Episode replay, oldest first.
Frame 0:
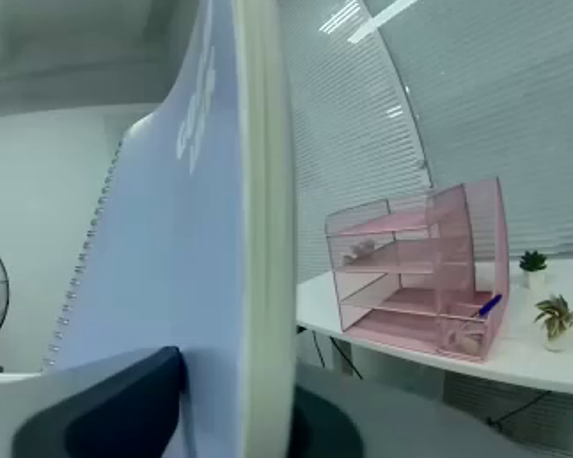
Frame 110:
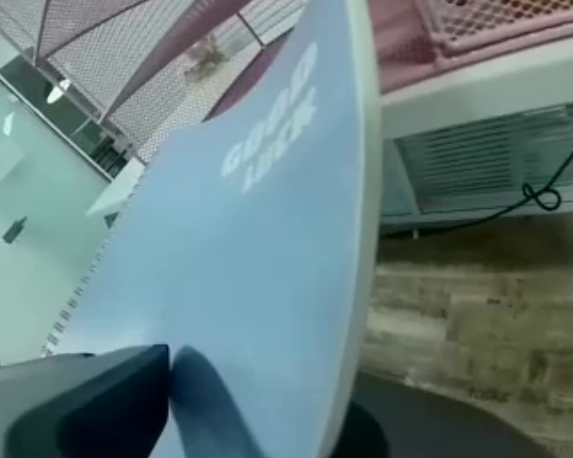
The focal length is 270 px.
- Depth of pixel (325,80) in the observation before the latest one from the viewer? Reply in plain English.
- 125 centimeters.
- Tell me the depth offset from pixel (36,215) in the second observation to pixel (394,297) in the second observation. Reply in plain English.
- I'd say -47 centimeters.
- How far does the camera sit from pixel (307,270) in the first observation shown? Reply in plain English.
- 164 centimeters, roughly.
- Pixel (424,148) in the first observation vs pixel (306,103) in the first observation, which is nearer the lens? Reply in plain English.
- Pixel (424,148) in the first observation is closer.
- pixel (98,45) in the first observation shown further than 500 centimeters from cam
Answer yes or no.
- No
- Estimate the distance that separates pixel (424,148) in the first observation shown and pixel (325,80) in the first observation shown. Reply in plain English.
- Close to 58 centimeters.
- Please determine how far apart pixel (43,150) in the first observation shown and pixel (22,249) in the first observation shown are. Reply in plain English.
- ~93 centimeters
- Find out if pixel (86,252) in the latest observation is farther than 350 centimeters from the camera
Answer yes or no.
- No
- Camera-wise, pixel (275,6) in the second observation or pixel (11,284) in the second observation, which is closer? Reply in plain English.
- Pixel (275,6) in the second observation is closer to the camera.
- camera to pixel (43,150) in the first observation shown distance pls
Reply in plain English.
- Depth: 164 centimeters.
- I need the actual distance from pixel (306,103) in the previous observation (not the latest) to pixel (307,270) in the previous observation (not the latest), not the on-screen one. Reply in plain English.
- 94 centimeters or so.
